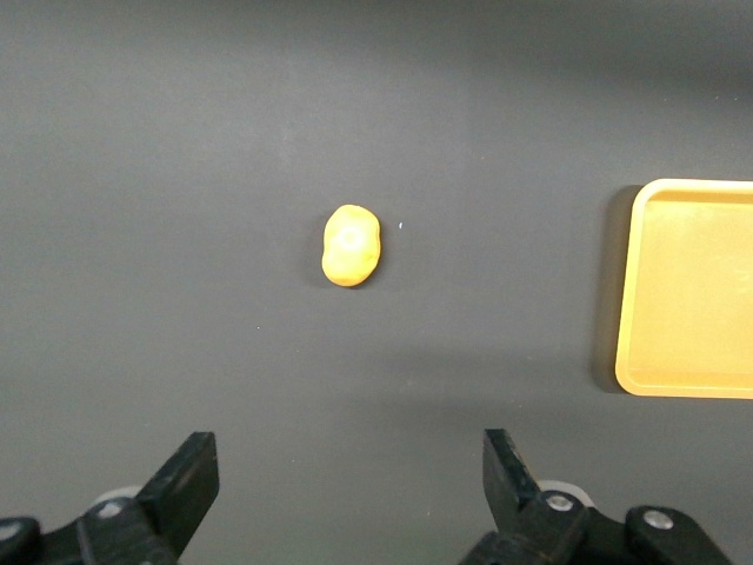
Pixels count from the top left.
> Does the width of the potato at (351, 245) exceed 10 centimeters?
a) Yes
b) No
b
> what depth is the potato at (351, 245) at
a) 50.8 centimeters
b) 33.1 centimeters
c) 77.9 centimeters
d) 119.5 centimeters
a
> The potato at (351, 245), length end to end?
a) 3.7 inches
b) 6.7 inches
a
